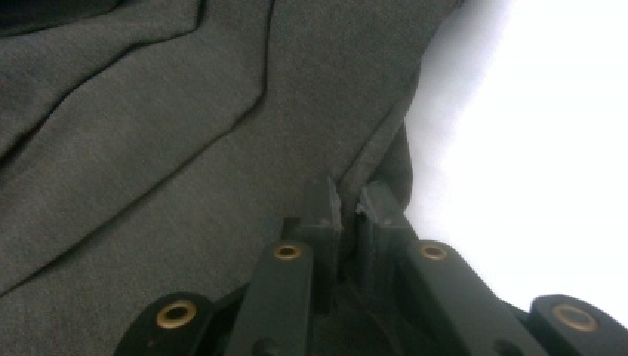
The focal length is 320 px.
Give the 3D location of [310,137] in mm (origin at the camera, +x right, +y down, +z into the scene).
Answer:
(-1, -16, 128)

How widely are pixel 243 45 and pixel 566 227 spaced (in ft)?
0.568

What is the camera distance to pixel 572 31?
15.5cm

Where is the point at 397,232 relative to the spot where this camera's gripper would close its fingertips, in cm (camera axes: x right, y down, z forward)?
(1.1, 0.6, -3.6)

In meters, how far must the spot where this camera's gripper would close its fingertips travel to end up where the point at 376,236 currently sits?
0.036

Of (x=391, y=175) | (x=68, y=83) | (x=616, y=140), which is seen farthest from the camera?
(x=68, y=83)

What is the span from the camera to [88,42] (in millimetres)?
177

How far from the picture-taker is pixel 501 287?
0.441 feet

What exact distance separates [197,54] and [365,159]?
12.0 cm

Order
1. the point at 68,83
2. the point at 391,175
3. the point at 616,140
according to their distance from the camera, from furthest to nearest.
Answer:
1. the point at 68,83
2. the point at 616,140
3. the point at 391,175

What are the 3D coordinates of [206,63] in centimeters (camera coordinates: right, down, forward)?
(-5.7, -6.1, 17.0)

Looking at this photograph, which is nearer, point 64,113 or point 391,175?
point 391,175

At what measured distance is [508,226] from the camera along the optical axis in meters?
0.140

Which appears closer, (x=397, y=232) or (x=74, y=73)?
(x=397, y=232)

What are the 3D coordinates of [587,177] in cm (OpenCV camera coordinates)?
(12.0, 0.0, 14.0)

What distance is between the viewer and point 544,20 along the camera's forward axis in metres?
0.158

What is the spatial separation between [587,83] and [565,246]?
3.04 inches

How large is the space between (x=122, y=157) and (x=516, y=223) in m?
0.183

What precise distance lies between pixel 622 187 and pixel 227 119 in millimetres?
178

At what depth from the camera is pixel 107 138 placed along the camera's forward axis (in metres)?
0.159

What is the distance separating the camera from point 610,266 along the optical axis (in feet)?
0.433

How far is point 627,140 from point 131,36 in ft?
0.820

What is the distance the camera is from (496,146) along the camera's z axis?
0.148 m

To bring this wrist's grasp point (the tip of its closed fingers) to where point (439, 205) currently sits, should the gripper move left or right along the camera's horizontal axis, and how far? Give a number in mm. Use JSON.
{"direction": "right", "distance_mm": 45}

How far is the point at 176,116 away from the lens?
0.162 meters

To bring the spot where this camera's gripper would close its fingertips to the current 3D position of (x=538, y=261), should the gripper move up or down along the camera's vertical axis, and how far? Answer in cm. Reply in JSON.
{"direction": "down", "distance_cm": 2.9}

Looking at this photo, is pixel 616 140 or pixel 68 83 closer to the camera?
pixel 616 140
